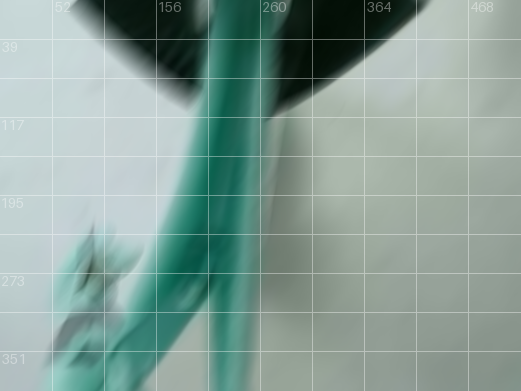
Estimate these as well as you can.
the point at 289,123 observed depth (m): 0.313
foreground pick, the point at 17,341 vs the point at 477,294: point at 477,294
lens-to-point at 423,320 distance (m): 0.288
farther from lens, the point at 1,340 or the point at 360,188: point at 1,340
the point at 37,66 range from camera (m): 0.383
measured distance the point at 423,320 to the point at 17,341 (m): 0.279
